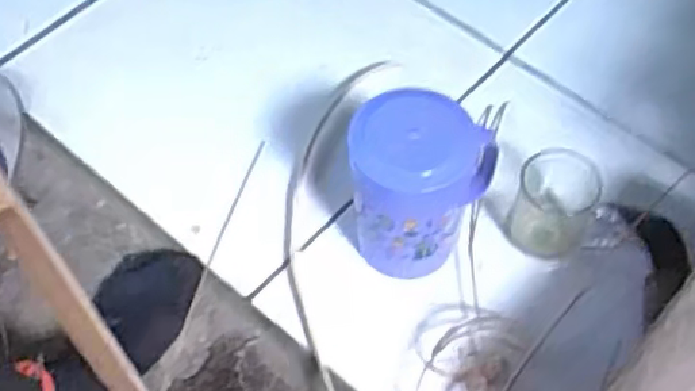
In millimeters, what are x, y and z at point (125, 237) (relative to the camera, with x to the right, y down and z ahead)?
(-216, 41, 834)

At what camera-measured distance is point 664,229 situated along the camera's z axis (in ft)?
2.591

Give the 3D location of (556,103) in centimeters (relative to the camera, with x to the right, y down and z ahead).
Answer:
(22.0, -9.6, 89.3)

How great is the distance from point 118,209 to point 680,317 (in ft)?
1.760

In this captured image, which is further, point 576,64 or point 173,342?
point 576,64

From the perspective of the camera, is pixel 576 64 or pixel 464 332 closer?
pixel 464 332

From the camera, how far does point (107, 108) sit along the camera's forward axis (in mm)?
896

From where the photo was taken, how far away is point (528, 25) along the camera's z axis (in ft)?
3.188

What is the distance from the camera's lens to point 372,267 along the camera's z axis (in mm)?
790

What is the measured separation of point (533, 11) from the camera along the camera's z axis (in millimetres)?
982

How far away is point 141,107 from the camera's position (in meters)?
0.898

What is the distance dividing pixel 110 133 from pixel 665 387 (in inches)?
23.23

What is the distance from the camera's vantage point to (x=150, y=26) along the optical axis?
94.7cm

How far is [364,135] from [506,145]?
0.737 feet

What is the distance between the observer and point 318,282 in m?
0.781

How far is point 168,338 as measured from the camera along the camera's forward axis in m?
0.752

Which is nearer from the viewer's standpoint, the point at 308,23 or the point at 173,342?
the point at 173,342

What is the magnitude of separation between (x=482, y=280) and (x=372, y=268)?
0.102m

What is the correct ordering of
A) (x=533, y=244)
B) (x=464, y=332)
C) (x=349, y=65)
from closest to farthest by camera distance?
(x=464, y=332)
(x=533, y=244)
(x=349, y=65)

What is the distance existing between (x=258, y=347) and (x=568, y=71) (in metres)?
0.444

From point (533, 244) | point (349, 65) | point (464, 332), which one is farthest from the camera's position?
point (349, 65)

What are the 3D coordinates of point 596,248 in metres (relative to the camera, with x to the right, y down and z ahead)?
(0.224, 0.047, 0.756)

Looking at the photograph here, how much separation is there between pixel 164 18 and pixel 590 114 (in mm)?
471
